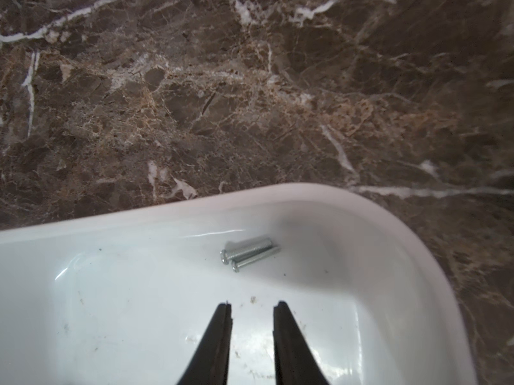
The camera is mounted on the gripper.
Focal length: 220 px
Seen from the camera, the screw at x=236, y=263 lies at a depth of 0.144 metres.
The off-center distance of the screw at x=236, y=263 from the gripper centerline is 0.009 metres to the left.
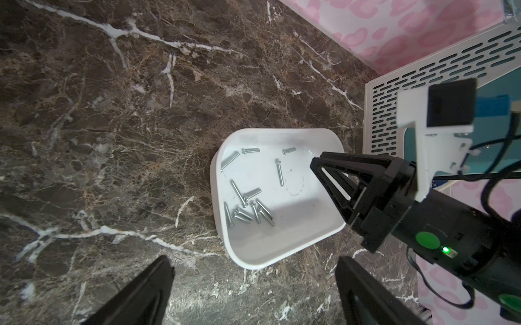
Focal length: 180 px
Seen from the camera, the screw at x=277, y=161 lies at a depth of 0.315 metres.
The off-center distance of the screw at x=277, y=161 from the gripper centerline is 0.040 metres to the right.
